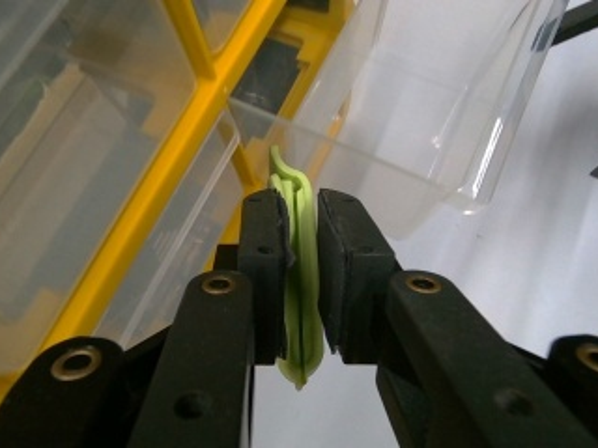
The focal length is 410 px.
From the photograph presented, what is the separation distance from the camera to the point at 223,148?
16.9 cm

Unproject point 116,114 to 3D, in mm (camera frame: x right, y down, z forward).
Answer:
(-56, -33, 119)

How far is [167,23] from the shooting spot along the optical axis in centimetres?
12.3

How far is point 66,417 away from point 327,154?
14.2cm

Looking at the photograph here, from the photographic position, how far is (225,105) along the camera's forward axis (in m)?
0.159

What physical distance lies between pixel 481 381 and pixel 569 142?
1.273ft

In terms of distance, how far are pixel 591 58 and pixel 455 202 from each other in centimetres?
35.2

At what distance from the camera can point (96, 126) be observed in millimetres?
114

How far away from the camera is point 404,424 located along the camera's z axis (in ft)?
0.234

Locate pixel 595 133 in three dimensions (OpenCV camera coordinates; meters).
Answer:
(0.256, -0.079, 0.369)

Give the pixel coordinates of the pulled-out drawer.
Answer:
(425, 112)

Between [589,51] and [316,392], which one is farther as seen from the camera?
[589,51]

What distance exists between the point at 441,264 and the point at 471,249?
2.8 centimetres

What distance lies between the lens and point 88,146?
0.115 metres

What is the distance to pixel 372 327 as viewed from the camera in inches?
3.28

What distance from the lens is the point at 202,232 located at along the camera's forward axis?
8.03 inches

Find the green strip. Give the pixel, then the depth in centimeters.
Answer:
(303, 280), 9.4 centimeters

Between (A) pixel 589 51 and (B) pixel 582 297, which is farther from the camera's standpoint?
(A) pixel 589 51

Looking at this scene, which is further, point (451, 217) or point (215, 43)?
point (451, 217)
